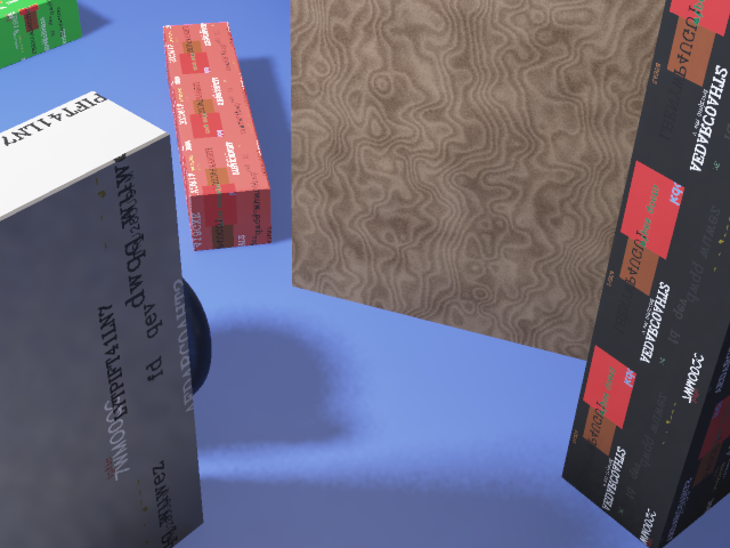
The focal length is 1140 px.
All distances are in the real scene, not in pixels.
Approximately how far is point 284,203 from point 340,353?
0.127 metres

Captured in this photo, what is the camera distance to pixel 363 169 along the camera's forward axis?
53.1 cm

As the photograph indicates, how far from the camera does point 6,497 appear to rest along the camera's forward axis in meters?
0.368

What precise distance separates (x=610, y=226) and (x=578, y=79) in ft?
0.239

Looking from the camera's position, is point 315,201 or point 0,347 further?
point 315,201

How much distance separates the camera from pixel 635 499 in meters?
0.463

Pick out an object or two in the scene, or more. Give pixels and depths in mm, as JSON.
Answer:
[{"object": "box", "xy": [216, 139], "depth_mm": 627}]

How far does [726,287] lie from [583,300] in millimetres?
154

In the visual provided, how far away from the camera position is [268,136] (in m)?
0.701

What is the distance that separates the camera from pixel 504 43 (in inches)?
18.43

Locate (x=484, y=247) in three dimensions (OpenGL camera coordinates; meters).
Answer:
(0.056, 0.013, -0.534)

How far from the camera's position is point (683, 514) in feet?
1.525

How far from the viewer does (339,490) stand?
48.8cm

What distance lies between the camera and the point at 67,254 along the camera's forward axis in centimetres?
34.1

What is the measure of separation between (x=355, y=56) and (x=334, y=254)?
0.367 ft

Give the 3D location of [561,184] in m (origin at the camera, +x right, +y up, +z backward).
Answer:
(0.086, 0.039, -0.500)
